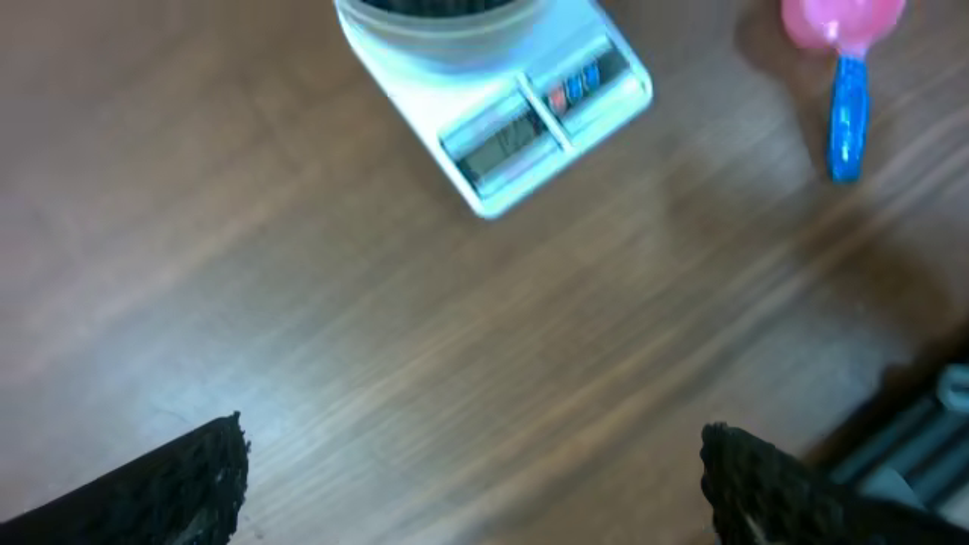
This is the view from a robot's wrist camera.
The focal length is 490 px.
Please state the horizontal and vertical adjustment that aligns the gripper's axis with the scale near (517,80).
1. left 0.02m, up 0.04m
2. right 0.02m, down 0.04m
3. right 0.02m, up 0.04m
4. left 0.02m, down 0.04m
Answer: 3
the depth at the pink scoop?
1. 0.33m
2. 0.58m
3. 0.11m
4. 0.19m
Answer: 1
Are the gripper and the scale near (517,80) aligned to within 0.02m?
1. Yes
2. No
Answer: 2
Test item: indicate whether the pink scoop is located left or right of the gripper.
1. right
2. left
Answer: 1
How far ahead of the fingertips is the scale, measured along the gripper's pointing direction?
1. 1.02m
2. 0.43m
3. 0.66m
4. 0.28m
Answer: 4
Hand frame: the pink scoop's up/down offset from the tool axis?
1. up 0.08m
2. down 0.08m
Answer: 1
